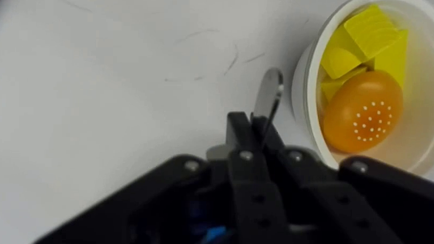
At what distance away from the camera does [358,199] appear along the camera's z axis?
0.104 meters

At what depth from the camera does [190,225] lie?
0.126 metres

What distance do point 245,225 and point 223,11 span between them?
24.2 centimetres

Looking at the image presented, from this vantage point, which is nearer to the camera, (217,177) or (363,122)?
(217,177)

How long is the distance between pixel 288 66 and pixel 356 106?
2.46 inches

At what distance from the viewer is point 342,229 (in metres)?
0.092

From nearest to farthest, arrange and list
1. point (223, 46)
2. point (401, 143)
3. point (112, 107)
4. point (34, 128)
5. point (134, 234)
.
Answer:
point (134, 234)
point (34, 128)
point (112, 107)
point (223, 46)
point (401, 143)

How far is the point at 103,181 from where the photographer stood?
0.902 feet

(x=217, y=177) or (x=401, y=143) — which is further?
(x=401, y=143)

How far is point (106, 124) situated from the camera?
10.73 inches

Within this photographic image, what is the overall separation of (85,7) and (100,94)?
6.1 centimetres

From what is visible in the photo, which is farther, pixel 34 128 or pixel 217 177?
pixel 34 128

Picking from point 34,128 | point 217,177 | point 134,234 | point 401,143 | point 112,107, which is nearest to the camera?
point 134,234

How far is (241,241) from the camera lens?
84 mm

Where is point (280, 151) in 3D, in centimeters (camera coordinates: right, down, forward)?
(2.1, 1.0, 13.7)

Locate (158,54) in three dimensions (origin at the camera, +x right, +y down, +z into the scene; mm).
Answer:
(-44, -50, 285)

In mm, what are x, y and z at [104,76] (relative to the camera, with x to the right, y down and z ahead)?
(-80, -32, 269)

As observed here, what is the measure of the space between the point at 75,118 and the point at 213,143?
0.356ft

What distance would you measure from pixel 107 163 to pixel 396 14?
9.79 inches

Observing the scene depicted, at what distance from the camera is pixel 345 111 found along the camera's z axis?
318 mm

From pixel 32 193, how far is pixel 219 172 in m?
0.179

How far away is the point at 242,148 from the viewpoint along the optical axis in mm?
139

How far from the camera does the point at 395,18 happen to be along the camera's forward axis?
32.0 centimetres
